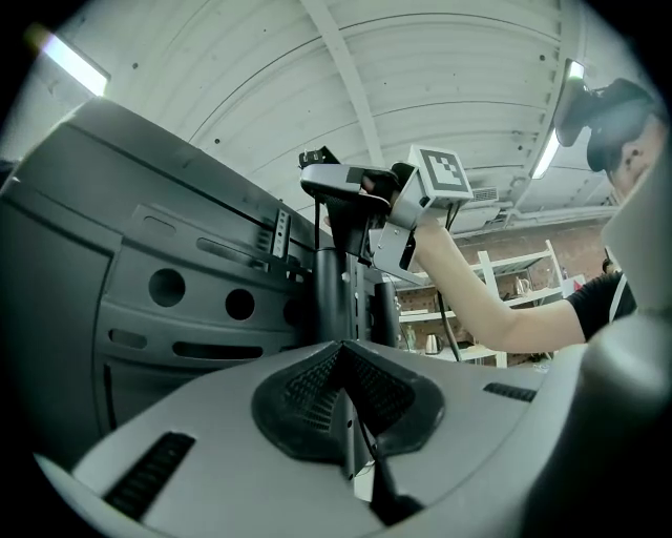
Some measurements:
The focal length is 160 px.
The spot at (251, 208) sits 27.9 cm from the camera.
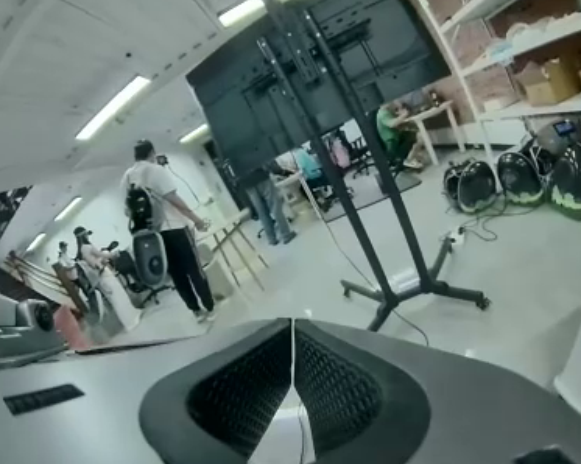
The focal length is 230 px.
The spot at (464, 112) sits 245.0 cm from the camera.
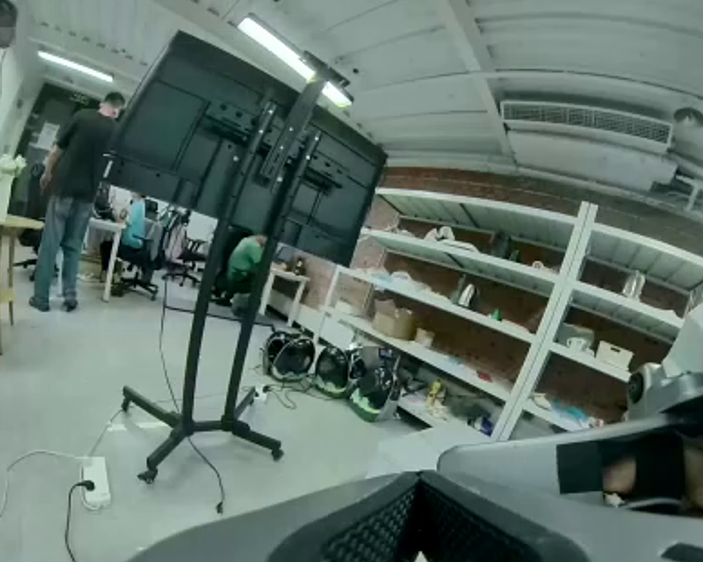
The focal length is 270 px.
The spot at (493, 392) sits 155.0 cm from the camera.
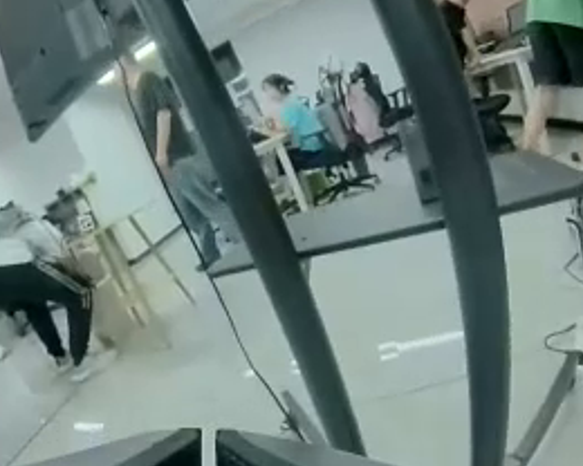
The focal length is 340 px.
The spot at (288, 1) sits 385.6 cm from the camera.
